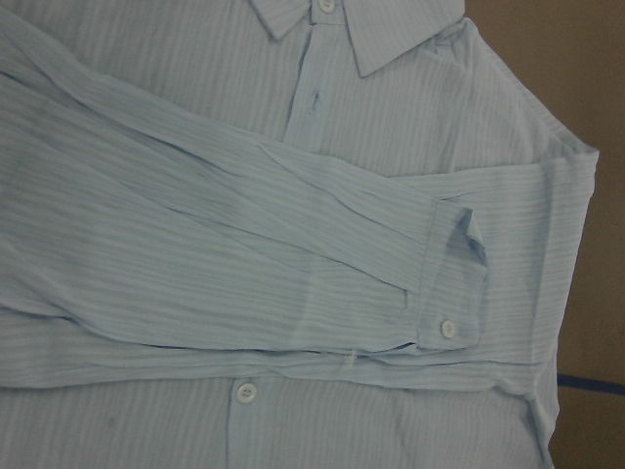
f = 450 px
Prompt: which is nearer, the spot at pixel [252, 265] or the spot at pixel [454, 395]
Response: the spot at pixel [252, 265]

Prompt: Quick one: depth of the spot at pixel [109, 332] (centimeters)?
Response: 24.0 centimeters

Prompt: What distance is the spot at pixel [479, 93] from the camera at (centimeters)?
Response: 35.3 centimeters

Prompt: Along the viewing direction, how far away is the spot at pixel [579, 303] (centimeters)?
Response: 39.5 centimeters

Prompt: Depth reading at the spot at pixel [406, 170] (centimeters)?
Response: 32.5 centimeters

